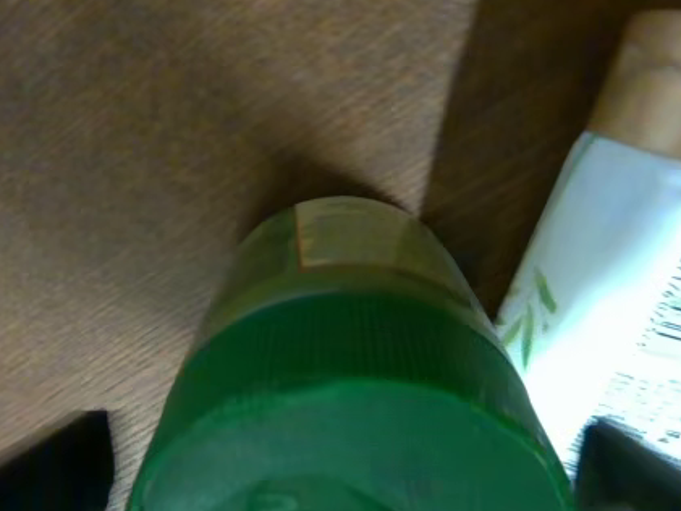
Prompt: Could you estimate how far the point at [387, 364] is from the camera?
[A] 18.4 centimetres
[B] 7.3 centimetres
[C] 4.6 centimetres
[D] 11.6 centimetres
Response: B

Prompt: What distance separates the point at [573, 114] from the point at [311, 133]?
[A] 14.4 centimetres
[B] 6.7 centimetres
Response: B

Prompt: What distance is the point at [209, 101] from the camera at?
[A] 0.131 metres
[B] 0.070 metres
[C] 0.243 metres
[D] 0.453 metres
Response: A

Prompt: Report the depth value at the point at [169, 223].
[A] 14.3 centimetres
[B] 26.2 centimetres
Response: A

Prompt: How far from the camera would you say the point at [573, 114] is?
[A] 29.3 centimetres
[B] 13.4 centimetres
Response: B

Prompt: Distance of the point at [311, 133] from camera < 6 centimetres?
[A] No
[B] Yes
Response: A

